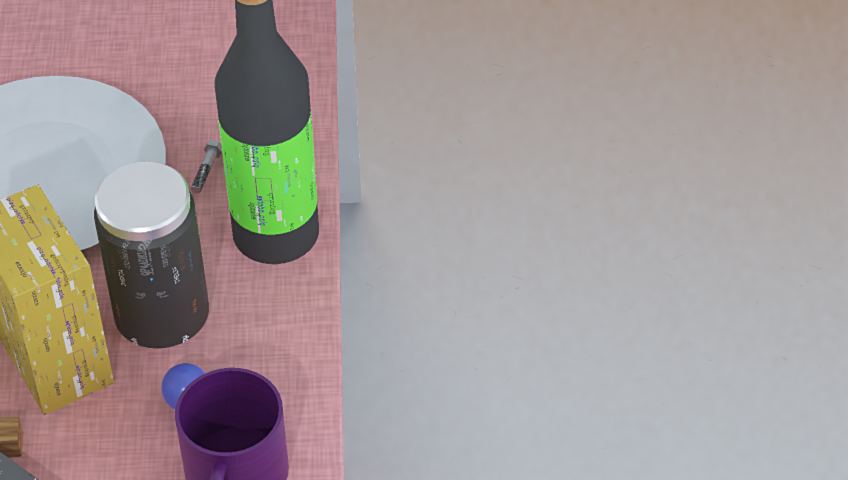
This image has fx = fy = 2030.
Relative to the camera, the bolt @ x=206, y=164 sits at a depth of 181cm.
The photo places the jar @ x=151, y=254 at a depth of 160cm.
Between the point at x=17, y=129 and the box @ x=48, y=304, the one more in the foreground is the box @ x=48, y=304.
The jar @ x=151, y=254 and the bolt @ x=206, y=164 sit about 23cm from each other.
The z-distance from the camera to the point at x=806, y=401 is 258cm.
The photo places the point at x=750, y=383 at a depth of 260cm.
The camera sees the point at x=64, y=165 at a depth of 183cm.
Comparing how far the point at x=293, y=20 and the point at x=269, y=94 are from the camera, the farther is the point at x=293, y=20.
